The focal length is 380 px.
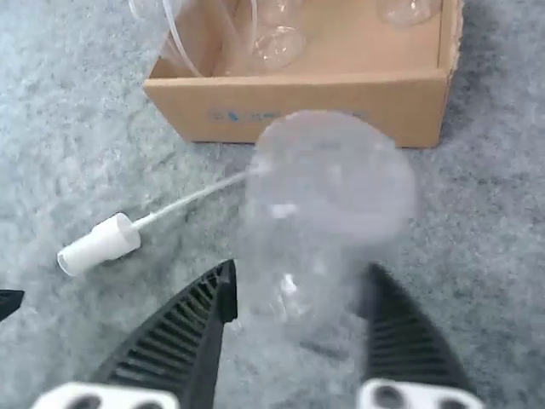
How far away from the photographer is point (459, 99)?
0.689 ft

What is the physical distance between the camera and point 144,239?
0.756ft

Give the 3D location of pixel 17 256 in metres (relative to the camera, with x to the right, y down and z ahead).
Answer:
(-0.175, 0.034, 0.255)

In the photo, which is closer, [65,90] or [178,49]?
[178,49]

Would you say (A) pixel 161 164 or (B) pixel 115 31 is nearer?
(A) pixel 161 164

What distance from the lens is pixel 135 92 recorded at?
0.988ft

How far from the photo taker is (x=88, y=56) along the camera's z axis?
1.136 ft

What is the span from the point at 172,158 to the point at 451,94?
174 mm

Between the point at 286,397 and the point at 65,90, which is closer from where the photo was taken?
the point at 286,397

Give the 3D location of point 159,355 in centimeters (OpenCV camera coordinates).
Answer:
(-2.8, 3.5, 8.9)

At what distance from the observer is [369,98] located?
0.588 ft

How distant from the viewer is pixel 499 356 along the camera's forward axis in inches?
6.15

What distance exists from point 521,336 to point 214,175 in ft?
0.58

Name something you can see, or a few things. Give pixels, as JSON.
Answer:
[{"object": "clear bottle", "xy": [328, 188]}]

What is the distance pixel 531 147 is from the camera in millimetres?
188

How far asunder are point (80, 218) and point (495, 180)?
246 millimetres

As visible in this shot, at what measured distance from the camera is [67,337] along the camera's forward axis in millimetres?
216

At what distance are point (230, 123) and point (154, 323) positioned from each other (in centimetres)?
14.9
